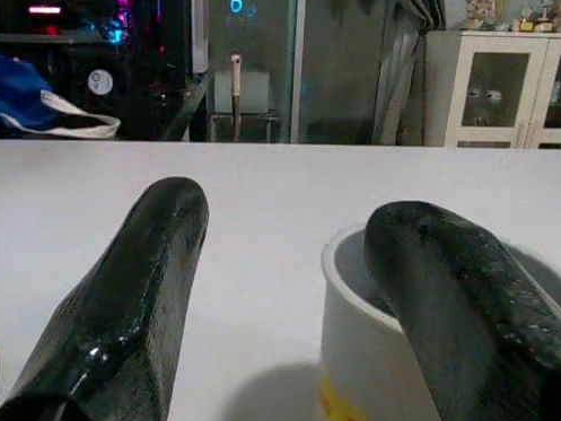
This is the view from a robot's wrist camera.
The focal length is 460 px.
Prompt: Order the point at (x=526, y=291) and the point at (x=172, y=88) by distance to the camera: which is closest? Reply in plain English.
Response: Depth-wise, of the point at (x=526, y=291) and the point at (x=172, y=88), the nearer is the point at (x=526, y=291).

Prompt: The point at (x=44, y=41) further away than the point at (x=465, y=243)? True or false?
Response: true

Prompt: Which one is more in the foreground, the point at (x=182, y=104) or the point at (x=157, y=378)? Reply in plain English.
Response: In the depth comparison of the point at (x=182, y=104) and the point at (x=157, y=378), the closer one is the point at (x=157, y=378).

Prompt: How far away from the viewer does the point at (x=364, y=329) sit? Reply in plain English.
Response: The distance between the camera and the point at (x=364, y=329) comes out to 0.142 m.

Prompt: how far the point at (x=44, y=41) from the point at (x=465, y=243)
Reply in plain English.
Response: distance from the point at (x=44, y=41) to the point at (x=465, y=243) is roughly 1.012 m

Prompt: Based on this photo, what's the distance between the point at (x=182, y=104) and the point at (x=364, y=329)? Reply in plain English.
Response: The real-world distance between the point at (x=182, y=104) and the point at (x=364, y=329) is approximately 0.955 m.

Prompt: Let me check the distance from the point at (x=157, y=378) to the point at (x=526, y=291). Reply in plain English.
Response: The distance of the point at (x=157, y=378) from the point at (x=526, y=291) is about 0.053 m.

